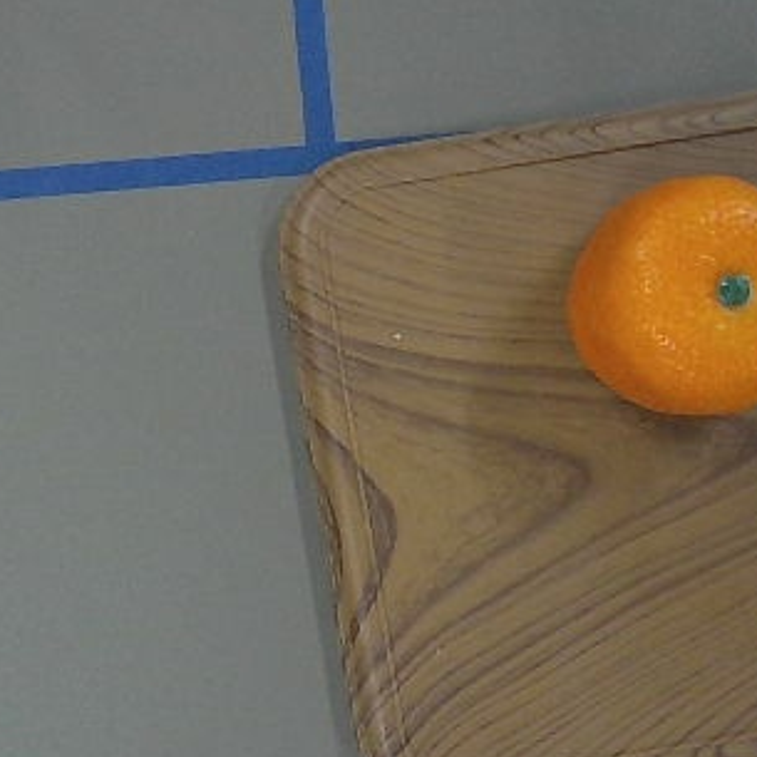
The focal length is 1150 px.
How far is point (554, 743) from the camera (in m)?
0.364
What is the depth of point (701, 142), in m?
0.375
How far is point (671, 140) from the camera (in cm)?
37.5
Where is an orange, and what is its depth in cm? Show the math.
Pixel: (696, 299)
Endpoints: (699, 177), (699, 415)
Apparent size = 415 - 177 = 238 px
Actual size ≈ 6.9 cm
Depth = focal length * actual size / apparent size = 1150 * 6.9 / 238 = 33.3 cm
